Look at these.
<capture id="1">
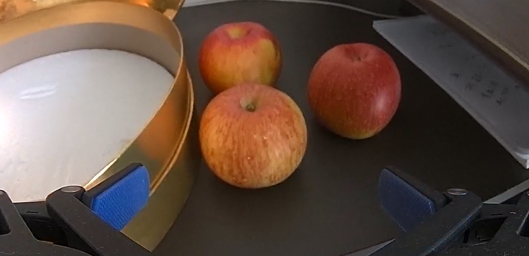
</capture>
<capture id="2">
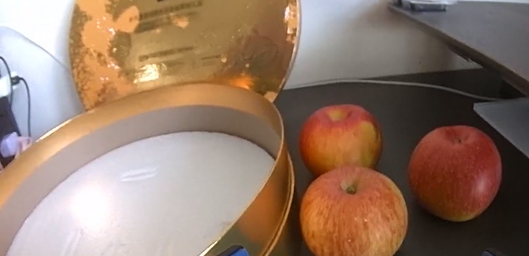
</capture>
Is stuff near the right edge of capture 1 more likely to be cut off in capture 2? Yes.
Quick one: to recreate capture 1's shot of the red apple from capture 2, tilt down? Yes.
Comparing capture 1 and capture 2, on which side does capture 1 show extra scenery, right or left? Right.
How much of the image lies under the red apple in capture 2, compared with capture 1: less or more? Less.
